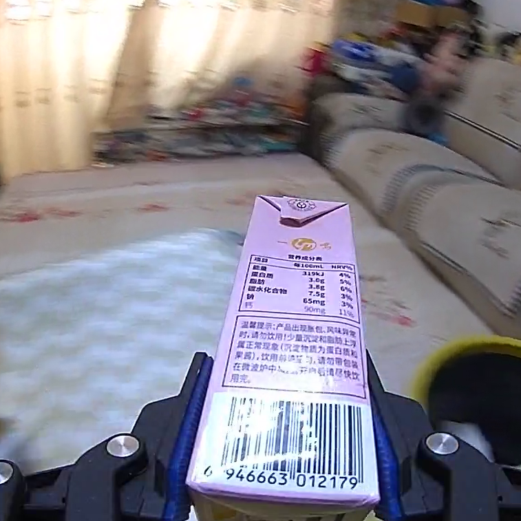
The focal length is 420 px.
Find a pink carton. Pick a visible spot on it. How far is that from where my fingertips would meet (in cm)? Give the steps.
Where the fingertips would meet: at (274, 374), depth ≈ 13.1 cm
Pink carton: at (284, 469), depth ≈ 7.4 cm
Forward = object depth - fingertip depth = 7.4 - 13.1 = -5.7 cm
Right of the fingertips ≈ 0.2 cm
Down from the fingertips ≈ 0.4 cm
Total distance = √(forward² + right² + down²) = √((-5.7)² + 0.2² + 0.4²) = 5.7 cm
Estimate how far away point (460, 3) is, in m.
2.032
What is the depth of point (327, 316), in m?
0.105
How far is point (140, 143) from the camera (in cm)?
238.5
